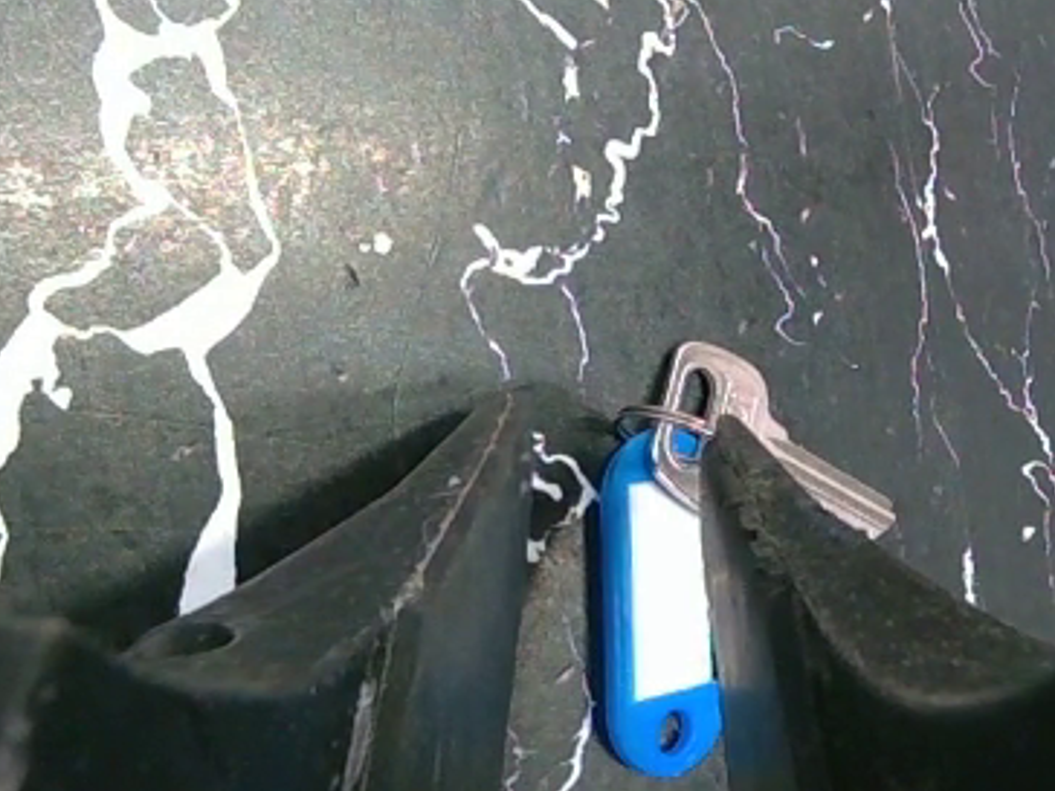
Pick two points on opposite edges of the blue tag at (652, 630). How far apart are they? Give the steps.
True size ≈ 4.7 cm
Edges: (631, 440), (668, 774)
Size in the image = √((668 − 631)² + (774 − 440)²) = 336 px
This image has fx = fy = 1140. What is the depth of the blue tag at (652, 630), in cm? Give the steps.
Depth = focal length × true size / size in the image = 1140 × 4.7 / 336 = 15.9 cm
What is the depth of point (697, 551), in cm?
16.2
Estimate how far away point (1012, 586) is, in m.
0.209
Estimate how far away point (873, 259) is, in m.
0.195
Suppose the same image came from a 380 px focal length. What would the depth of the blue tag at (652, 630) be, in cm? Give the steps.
Depth = focal length × true size / size in the image = 380 × 4.7 / 336 = 5.3 cm
